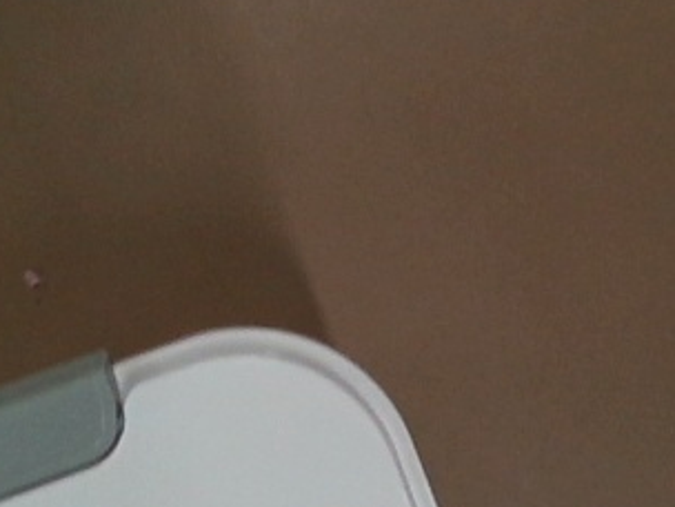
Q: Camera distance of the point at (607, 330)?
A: 449 mm
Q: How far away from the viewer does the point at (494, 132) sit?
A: 448 mm
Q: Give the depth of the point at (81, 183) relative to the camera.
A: 444 mm
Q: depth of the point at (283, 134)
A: 446 mm
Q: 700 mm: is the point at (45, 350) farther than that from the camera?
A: no
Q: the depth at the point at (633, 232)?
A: 449 mm
